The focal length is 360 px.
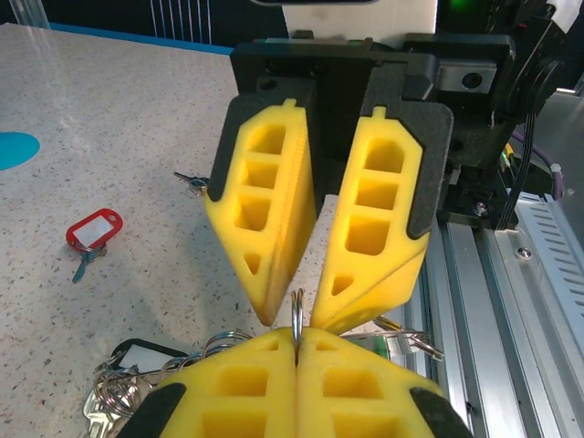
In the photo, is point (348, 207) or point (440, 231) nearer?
point (348, 207)

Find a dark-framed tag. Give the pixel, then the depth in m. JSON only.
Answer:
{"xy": [145, 351], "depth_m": 0.208}

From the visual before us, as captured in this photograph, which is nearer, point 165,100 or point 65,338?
point 65,338

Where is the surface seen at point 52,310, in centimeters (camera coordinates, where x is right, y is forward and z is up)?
(-15.2, 22.3, -5.9)

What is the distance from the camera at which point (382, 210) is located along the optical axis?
9.5 centimetres

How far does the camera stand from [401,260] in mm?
91

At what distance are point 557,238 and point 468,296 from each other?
123mm

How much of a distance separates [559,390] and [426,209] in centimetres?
19.8

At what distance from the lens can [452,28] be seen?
0.204m

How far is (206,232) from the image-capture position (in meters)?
0.286

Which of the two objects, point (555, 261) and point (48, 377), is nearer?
point (48, 377)

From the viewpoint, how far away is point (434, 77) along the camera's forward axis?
0.354 feet

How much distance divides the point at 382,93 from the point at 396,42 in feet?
0.106

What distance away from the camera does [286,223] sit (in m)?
0.105

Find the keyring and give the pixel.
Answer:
[296,308]

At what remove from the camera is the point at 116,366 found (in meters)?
0.200

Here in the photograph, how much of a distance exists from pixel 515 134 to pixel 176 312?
16.13 inches

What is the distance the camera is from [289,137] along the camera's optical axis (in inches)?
4.27

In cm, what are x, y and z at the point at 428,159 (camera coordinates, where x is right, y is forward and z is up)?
(3.7, 9.7, 1.6)
